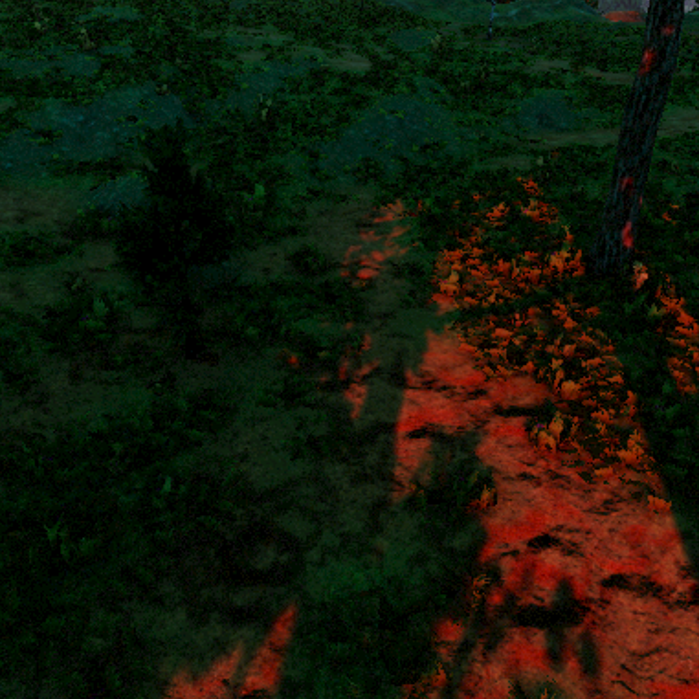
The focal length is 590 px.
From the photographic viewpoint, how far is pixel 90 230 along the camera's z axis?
12.5 metres

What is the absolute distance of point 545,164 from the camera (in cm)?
1532

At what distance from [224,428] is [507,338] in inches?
189

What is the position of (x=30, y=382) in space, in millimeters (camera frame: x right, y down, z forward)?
(-4486, 390, 8885)

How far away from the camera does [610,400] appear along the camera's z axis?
28.0 feet

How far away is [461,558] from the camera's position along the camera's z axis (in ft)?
22.0

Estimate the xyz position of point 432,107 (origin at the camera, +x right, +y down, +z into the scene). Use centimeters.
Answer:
(270, -788, 1795)

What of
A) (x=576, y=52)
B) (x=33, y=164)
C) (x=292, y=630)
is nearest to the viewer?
(x=292, y=630)

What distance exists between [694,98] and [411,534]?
21775 millimetres

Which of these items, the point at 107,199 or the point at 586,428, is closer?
the point at 586,428

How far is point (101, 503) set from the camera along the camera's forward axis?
23.8ft

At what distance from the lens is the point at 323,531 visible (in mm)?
7114

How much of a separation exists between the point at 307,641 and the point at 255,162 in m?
12.5

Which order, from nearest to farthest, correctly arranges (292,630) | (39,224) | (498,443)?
(292,630), (498,443), (39,224)

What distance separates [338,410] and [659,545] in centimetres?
433

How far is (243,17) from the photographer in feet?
92.2

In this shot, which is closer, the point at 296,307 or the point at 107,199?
the point at 296,307

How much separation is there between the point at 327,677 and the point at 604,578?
3.08 m

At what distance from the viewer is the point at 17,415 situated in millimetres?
8434

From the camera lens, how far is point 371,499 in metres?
7.47

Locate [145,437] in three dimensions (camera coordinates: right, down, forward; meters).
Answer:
(-2.59, 1.07, 8.09)

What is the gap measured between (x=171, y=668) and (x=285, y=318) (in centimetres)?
575

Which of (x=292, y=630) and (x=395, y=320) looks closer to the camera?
(x=292, y=630)
